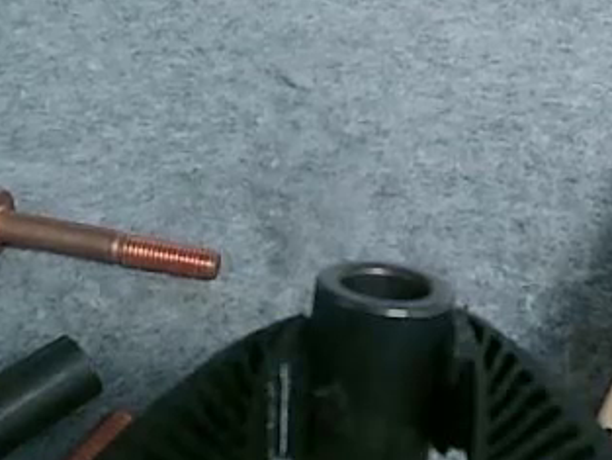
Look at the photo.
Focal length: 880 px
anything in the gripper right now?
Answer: Yes, it looks to be holding a dark hollow cylinder between its ribbed black fingers.
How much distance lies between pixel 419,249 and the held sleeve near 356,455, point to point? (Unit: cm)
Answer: 15.6 cm
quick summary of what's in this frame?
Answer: A gripper with black ribbed fingers around a dark hollow cylinder, over a mottled grey surface with a copper-coloured bolt and another dark cylinder on the left.
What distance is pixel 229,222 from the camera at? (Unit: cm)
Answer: 28.3 cm
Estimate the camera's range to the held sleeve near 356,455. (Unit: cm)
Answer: 12.3 cm
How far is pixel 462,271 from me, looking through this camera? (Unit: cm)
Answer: 26.8 cm
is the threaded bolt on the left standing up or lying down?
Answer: lying down
